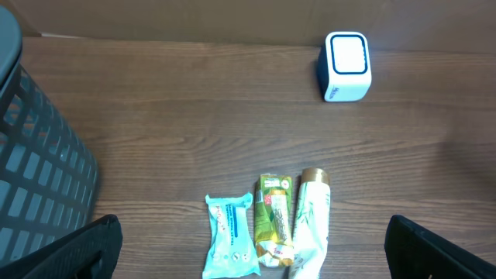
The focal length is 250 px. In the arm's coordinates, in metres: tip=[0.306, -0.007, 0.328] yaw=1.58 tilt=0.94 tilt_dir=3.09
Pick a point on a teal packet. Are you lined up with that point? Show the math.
Teal packet: at (231, 263)
Going straight down, the gripper lands at: (231, 260)
Offset right in the picture ≈ 0.000 m
Offset up in the picture ≈ -0.004 m
Picture right, in the arm's axes = (cos(yaw), sin(yaw)) = (cos(1.58), sin(1.58)) = (-0.009, 1.000)
Picture up, in the arm's axes = (-sin(yaw), cos(yaw)) = (-1.000, -0.009)
Move = offset right × picture right + offset up × picture up = 0.000 × (-0.009, 1.000) + (-0.004) × (-1.000, -0.009) = (0.004, 0.000) m
Target = tip + move = (0.306, -0.007) + (0.004, 0.000) = (0.310, -0.007) m
Length of the move = √(0.004² + 0.000²) = 0.004 m
Lined up (within 0.02 m)? 0.004 < 0.02, so yes
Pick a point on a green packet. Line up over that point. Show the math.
Green packet: at (274, 186)
Going straight down, the gripper lands at: (231, 260)
Offset right in the picture ≈ 0.064 m
Offset up in the picture ≈ 0.105 m
Picture right, in the arm's axes = (cos(yaw), sin(yaw)) = (cos(1.58), sin(1.58)) = (-0.009, 1.000)
Picture up, in the arm's axes = (-sin(yaw), cos(yaw)) = (-1.000, -0.009)
Move = offset right × picture right + offset up × picture up = 0.064 × (-0.009, 1.000) + 0.105 × (-1.000, -0.009) = (-0.106, 0.063) m
Target = tip + move = (0.306, -0.007) + (-0.106, 0.063) = (0.200, 0.056) m
Length of the move = √((-0.106)² + 0.063²) = 0.123 m
Lined up to begin with (within 0.02 m)? 0.123 ≥ 0.02, so no
